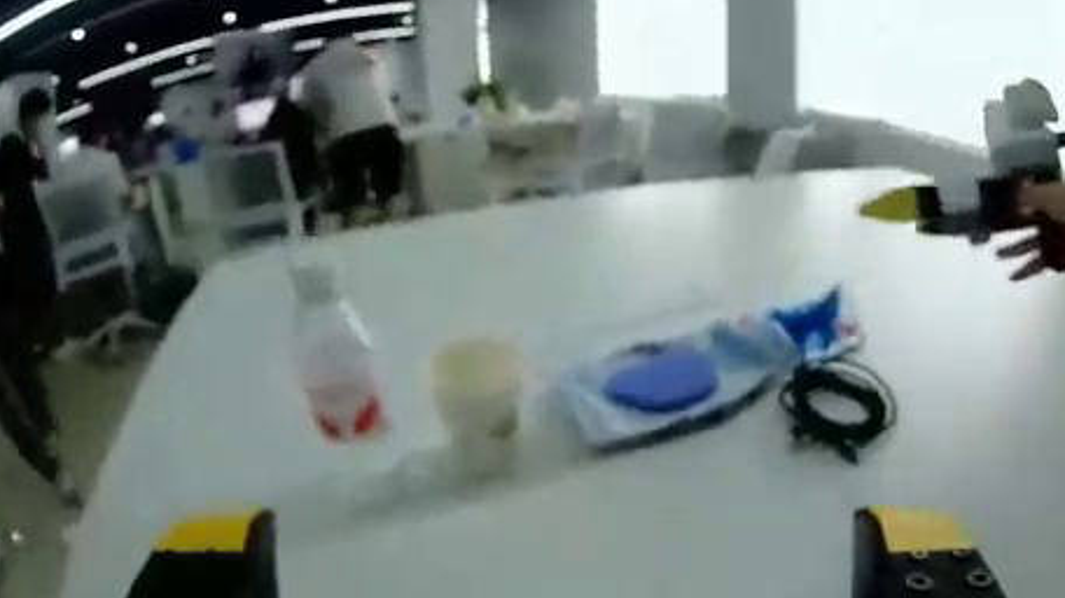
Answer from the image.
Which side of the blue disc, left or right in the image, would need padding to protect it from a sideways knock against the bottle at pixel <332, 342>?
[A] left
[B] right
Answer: [A] left
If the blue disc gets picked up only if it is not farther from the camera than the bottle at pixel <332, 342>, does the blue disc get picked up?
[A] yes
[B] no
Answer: [B] no
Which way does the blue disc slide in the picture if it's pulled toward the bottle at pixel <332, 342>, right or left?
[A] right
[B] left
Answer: [B] left
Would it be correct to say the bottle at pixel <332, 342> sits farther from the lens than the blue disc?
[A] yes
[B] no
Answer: [B] no
